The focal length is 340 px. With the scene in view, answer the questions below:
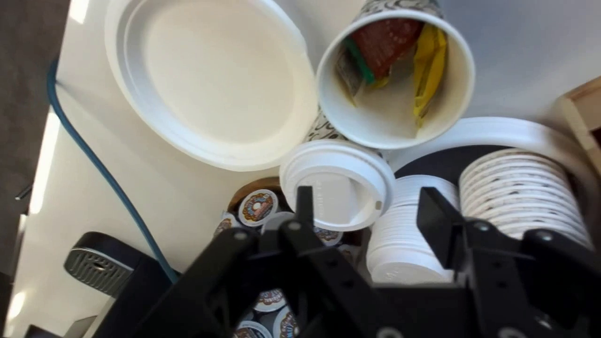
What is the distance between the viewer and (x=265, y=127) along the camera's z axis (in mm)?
384

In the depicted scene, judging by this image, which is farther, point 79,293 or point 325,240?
point 79,293

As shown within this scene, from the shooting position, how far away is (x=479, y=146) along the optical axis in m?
0.320

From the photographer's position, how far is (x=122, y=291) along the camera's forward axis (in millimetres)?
650

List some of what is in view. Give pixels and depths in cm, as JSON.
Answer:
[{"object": "dark red packet", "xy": [385, 44], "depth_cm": 23.7}, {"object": "patterned paper cup", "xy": [370, 122], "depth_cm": 24.2}]

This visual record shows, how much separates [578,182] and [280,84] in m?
0.285

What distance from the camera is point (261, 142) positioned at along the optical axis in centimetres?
39.9

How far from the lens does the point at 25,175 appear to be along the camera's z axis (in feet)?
7.023

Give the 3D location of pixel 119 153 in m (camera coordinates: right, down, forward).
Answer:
(-0.257, -0.024, 0.485)

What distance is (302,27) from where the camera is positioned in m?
0.301

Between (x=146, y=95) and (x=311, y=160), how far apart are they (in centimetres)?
24.0

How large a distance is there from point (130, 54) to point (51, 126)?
232 mm

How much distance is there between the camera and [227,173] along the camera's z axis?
0.464 meters

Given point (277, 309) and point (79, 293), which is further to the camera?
point (79, 293)

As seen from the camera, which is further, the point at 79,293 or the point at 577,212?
the point at 79,293

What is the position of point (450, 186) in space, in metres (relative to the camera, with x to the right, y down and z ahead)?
(0.152, 0.017, 0.353)

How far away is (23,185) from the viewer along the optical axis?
7.293 feet

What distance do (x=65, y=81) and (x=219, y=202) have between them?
0.243 m
